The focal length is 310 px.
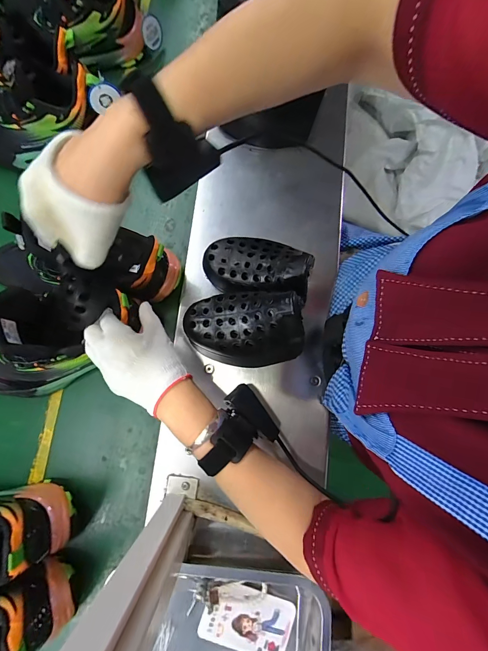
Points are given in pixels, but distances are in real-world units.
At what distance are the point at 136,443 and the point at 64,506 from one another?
0.11 m

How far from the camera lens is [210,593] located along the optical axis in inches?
14.29

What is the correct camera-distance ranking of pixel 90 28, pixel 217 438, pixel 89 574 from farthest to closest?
pixel 90 28, pixel 89 574, pixel 217 438

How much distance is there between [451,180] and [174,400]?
2.365 feet

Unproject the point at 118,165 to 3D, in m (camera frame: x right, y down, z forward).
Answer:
(-0.091, -0.116, 0.224)

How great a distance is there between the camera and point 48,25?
514 mm

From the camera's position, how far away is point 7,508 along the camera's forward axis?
36.0 cm

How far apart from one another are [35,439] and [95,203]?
15.53 inches

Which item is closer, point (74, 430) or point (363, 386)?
point (363, 386)

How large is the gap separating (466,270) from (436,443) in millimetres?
118

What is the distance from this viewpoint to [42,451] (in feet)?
1.48

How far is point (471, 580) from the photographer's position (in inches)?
6.56

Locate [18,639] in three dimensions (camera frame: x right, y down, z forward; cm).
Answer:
(-22.3, 31.1, 30.5)

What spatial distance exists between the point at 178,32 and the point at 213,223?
43.3 cm

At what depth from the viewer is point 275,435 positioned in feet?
1.16

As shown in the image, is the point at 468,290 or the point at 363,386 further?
the point at 363,386

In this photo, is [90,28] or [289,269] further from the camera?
[90,28]

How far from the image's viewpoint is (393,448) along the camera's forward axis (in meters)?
0.22

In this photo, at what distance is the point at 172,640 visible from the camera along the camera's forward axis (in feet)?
1.24

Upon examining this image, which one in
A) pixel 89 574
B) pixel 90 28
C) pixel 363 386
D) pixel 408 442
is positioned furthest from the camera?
pixel 90 28

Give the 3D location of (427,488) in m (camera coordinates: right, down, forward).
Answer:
(0.117, 0.104, 0.194)

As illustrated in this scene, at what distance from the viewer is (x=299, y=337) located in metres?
0.37

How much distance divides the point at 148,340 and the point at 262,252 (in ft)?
0.61
